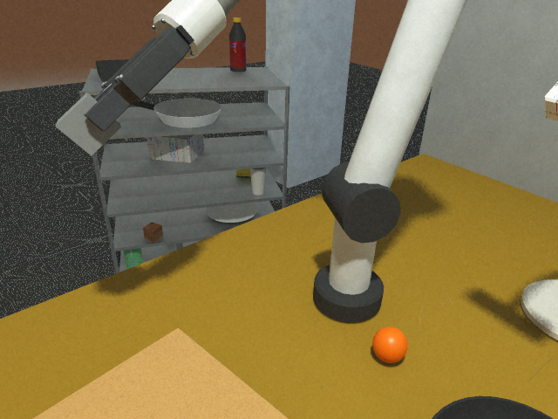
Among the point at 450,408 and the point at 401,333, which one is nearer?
the point at 450,408

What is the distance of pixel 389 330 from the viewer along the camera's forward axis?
1.712 ft

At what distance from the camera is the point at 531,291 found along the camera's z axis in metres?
0.625

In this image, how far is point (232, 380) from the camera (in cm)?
44.5

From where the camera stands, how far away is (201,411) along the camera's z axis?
1.358 ft

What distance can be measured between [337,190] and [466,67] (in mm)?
660

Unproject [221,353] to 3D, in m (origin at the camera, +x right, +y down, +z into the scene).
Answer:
(-0.071, 0.178, 0.545)

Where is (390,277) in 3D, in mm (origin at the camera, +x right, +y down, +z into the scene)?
(177, 107, 681)

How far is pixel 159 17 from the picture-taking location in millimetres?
446

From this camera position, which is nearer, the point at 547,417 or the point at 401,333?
the point at 547,417

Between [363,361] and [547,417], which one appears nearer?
[547,417]

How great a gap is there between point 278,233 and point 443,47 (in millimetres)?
436

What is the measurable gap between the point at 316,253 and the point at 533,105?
1.935ft

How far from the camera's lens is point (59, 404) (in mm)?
421

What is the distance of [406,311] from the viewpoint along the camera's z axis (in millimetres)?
613

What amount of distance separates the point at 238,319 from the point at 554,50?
804 mm

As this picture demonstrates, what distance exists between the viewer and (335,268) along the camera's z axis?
1.921 ft

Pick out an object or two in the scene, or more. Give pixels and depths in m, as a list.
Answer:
- ball (390, 345): 0.509 m
- cube (85, 126): 0.418 m
